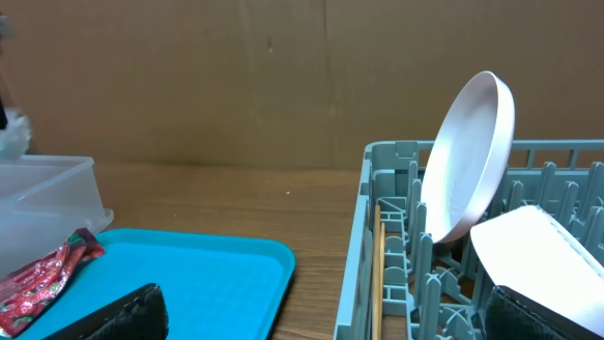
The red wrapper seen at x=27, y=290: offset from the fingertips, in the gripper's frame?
31.3cm to the left / 18.0cm down / 19.6cm forward
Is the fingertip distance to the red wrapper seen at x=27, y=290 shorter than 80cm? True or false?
True
